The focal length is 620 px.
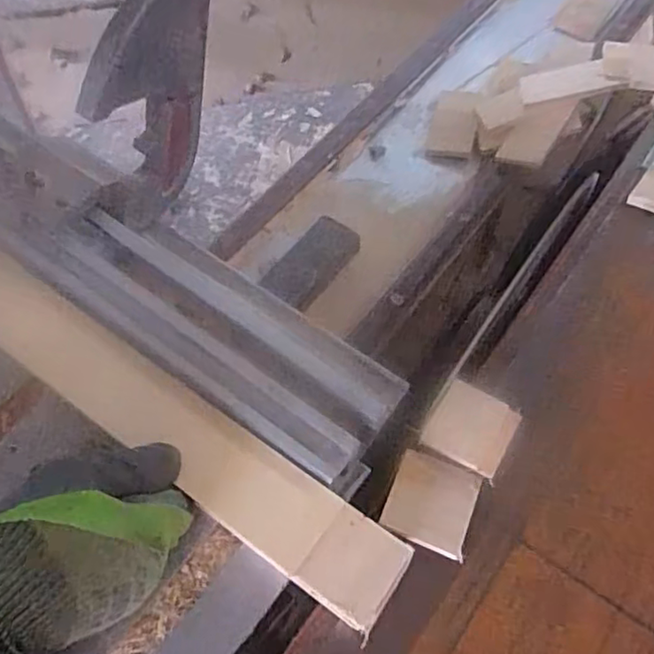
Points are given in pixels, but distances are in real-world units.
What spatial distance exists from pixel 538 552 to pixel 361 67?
47.74 inches

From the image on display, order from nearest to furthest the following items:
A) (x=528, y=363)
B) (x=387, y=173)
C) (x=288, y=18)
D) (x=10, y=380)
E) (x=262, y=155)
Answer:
(x=10, y=380) → (x=528, y=363) → (x=387, y=173) → (x=288, y=18) → (x=262, y=155)

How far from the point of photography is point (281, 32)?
1.320 meters

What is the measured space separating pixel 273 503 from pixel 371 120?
21.90 inches

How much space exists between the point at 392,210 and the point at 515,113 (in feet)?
0.626

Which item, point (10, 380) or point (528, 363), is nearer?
point (10, 380)

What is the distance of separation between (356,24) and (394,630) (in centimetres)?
122.5

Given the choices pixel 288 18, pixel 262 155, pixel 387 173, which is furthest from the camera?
pixel 262 155

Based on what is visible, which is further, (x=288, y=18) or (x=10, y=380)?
(x=288, y=18)

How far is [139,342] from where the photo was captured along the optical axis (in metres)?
0.389

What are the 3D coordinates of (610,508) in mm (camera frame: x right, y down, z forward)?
(182, 117, 408)

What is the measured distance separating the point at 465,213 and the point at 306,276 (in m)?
0.205

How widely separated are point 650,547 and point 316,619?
0.214m

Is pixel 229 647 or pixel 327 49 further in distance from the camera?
pixel 327 49

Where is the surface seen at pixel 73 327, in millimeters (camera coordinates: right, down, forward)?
(-165, 0, 396)

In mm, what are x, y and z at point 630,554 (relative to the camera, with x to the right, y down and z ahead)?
(187, 141, 391)

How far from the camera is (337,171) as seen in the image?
72.0 centimetres

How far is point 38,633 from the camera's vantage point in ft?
0.908

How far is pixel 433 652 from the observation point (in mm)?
353

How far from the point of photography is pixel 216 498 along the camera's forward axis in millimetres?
345

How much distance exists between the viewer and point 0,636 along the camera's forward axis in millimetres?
264

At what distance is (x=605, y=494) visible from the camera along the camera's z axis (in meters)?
0.414

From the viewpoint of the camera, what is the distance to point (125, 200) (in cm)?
43.2
